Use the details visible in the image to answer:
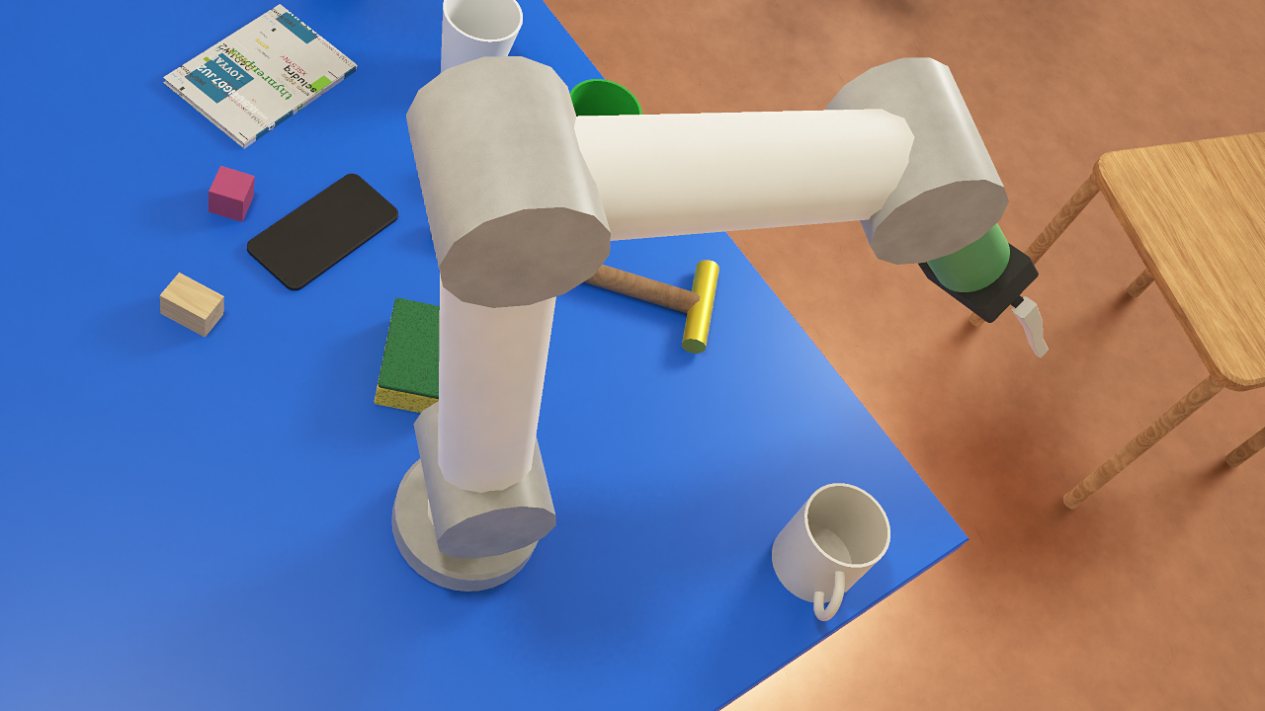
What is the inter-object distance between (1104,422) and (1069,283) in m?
0.306

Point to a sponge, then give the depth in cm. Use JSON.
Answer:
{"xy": [410, 357], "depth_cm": 136.3}

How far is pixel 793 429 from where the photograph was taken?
1.488 meters

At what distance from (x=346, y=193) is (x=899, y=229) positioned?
689 mm

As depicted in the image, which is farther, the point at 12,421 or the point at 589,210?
the point at 12,421

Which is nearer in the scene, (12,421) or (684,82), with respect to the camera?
(12,421)

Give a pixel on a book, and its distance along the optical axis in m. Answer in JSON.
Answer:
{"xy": [260, 75], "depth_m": 1.536}

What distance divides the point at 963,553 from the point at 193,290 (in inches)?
55.64

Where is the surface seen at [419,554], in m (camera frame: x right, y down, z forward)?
(-0.195, 0.183, 1.266)

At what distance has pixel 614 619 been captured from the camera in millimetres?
1319

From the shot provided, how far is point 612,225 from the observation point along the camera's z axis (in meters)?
0.882

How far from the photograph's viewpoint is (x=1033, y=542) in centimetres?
233.9

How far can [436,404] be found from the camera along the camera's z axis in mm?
1224

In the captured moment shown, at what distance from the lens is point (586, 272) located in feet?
2.863

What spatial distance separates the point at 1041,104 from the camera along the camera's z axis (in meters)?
2.932

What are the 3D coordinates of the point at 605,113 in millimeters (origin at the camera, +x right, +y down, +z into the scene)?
(-31, -278, 1581)

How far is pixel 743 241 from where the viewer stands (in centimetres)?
251.7

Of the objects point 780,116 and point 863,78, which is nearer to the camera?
point 780,116

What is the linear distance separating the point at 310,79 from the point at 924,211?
816 mm
